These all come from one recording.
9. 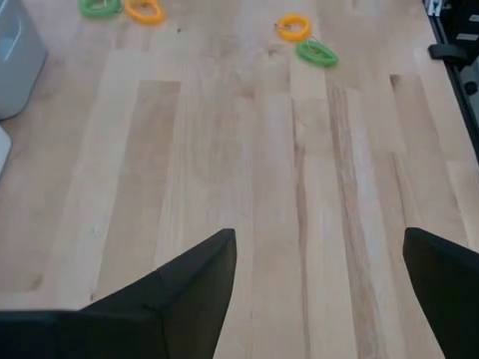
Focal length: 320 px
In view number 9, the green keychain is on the right.
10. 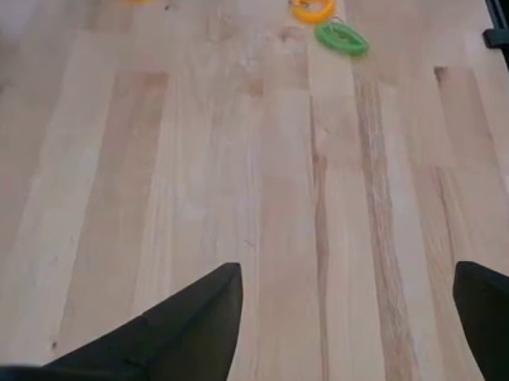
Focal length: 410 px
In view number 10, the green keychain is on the right.
